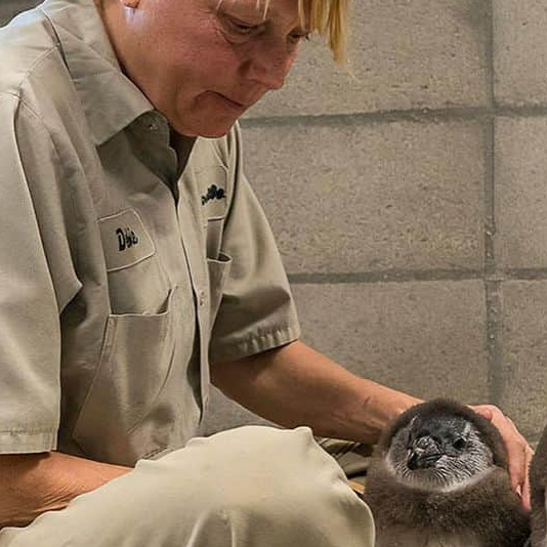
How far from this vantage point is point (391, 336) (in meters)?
2.32

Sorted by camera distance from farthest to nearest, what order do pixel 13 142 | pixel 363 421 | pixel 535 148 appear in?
pixel 535 148 → pixel 363 421 → pixel 13 142

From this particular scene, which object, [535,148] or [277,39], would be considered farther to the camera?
[535,148]

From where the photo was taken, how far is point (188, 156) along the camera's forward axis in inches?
65.1

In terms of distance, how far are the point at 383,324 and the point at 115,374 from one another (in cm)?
92

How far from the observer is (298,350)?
78.6 inches

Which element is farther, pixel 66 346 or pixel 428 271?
pixel 428 271

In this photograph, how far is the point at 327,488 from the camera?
4.11 feet

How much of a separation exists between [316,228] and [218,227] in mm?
496

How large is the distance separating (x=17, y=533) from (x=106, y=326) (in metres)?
0.26

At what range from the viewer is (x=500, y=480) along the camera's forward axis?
164 centimetres

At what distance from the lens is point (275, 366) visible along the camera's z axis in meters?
1.99

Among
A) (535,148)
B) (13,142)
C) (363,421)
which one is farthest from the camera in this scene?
(535,148)

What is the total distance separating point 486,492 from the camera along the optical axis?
1616 millimetres

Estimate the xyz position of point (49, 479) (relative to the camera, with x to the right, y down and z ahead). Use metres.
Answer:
(-0.23, 0.21, 1.33)

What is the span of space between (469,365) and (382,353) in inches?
6.1

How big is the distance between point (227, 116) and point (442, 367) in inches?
35.0

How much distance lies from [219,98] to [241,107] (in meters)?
0.04

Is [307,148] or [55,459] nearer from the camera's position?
[55,459]

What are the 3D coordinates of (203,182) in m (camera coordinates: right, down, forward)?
(-0.10, -0.13, 1.83)

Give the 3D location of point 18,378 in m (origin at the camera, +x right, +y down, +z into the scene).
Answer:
(-0.25, 0.10, 1.29)

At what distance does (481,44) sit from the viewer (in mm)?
2310

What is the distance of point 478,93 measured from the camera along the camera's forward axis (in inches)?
90.9
